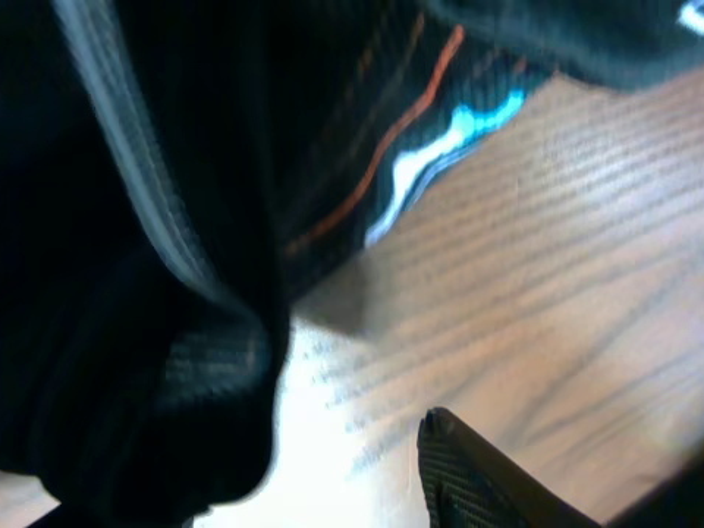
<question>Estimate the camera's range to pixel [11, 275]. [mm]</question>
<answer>approximately 61 millimeters</answer>
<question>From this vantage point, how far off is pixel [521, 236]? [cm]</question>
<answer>approximately 12 centimeters</answer>
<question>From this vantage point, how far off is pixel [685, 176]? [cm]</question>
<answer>approximately 14 centimeters</answer>
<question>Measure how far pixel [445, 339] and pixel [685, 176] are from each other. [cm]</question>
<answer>approximately 9 centimeters</answer>
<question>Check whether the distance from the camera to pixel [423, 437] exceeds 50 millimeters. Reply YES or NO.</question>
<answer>YES</answer>
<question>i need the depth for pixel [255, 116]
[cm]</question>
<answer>approximately 7 centimeters</answer>
